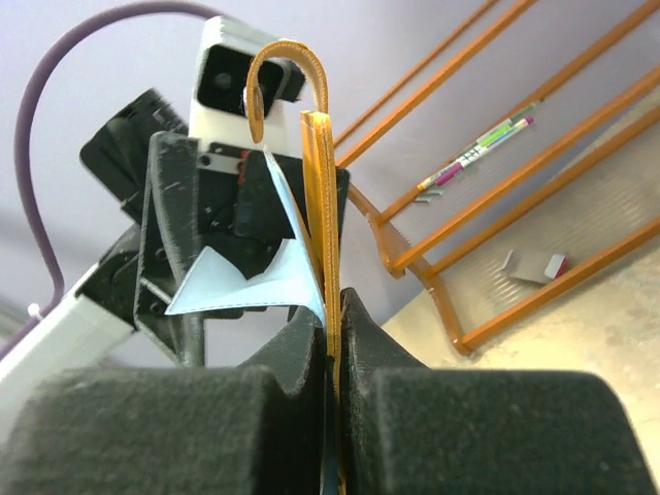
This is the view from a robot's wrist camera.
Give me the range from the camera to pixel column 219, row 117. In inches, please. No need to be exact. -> 9 inches.
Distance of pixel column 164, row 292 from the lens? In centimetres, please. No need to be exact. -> 20 centimetres.
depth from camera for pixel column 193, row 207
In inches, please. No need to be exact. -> 8 inches.
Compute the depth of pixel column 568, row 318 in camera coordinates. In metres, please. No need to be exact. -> 0.47 metres.
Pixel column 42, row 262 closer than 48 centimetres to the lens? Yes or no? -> No.
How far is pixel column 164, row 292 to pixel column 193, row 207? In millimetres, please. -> 46 millimetres.
